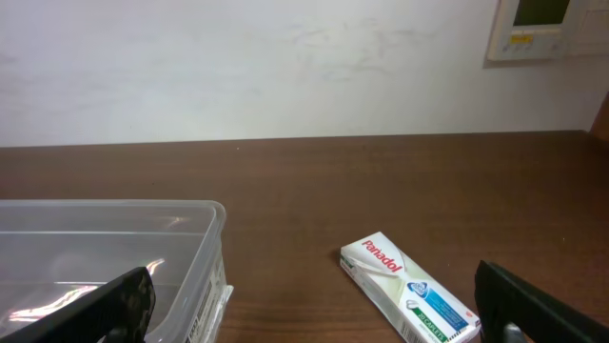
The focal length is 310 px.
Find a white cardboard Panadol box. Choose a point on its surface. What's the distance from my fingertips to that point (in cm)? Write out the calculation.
Where the fingertips would meet: pixel (301, 283), depth ~ 9.5 cm
White cardboard Panadol box: pixel (409, 292), depth ~ 25.6 cm
Forward = object depth - fingertip depth = 25.6 - 9.5 = 16.1 cm
Right of the fingertips ~ 9.0 cm
Down from the fingertips ~ 6.6 cm
Distance = sqrt(forward**2 + right**2 + down**2) = sqrt(16.1**2 + 9.0**2 + 6.6**2) = 19.6 cm
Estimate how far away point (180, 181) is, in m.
0.493
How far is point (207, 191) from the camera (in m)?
0.466
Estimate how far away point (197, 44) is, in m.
0.543
